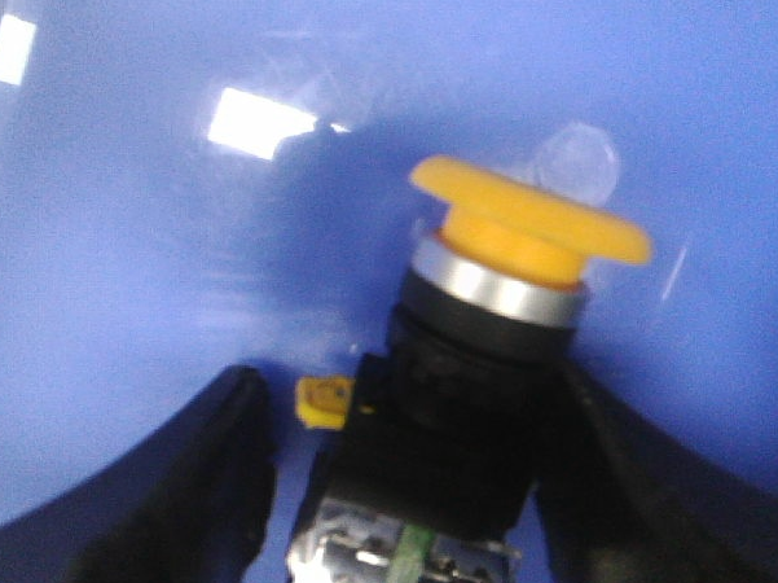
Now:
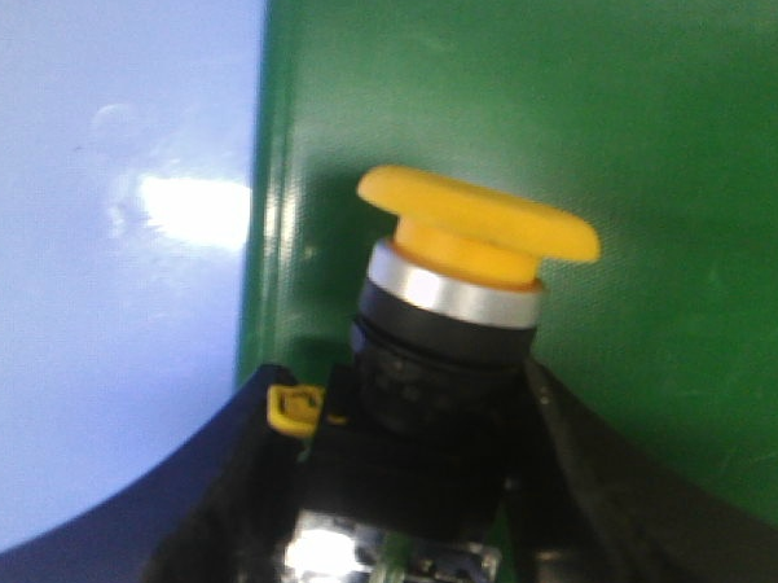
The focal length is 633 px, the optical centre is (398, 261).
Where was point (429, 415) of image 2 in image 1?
moved
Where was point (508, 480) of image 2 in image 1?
on the gripper
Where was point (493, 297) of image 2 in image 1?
moved
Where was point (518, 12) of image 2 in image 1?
out of view
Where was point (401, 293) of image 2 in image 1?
moved
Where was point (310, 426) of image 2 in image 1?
moved
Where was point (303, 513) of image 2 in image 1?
moved
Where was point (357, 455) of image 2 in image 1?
moved
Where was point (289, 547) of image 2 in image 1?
moved
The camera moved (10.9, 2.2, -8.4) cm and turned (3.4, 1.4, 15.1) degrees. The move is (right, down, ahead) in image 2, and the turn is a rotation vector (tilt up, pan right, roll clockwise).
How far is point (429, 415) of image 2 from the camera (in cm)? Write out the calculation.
Same point in image 1: it moved, so can't triangulate
Estimated depth ≈ 10.0 cm
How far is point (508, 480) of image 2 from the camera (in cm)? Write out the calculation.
Same point in image 1: it moves with the camera, so can't triangulate
Estimated depth ≈ 11.1 cm
